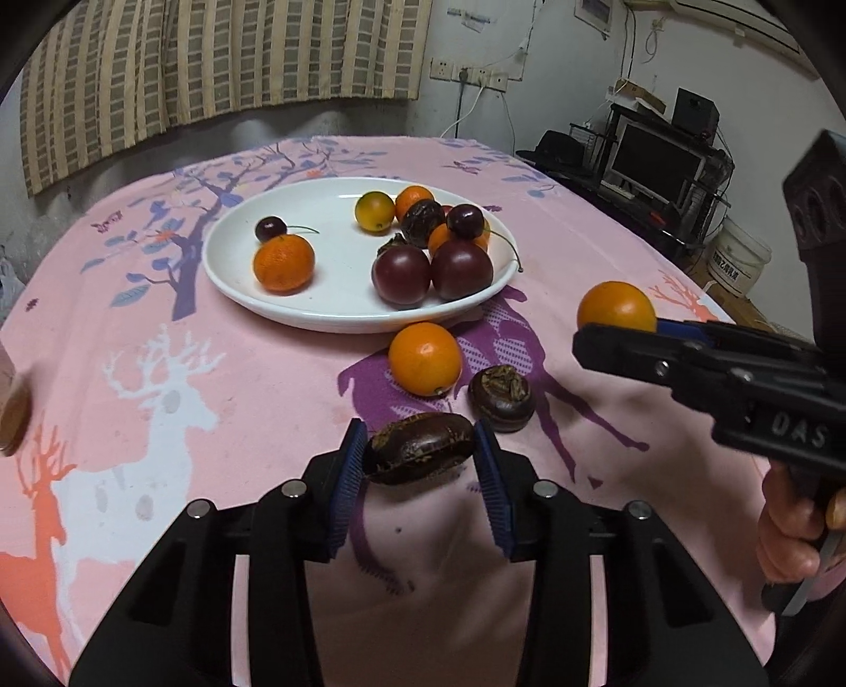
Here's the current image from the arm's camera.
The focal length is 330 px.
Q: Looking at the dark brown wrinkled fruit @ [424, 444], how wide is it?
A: 2.0 centimetres.
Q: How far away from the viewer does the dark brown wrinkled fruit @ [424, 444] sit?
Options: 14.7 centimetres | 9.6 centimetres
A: 9.6 centimetres
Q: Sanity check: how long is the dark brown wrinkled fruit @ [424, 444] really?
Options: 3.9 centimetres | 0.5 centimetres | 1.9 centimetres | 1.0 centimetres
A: 3.9 centimetres
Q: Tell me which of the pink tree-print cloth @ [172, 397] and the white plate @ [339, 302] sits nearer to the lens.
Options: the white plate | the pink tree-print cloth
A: the pink tree-print cloth
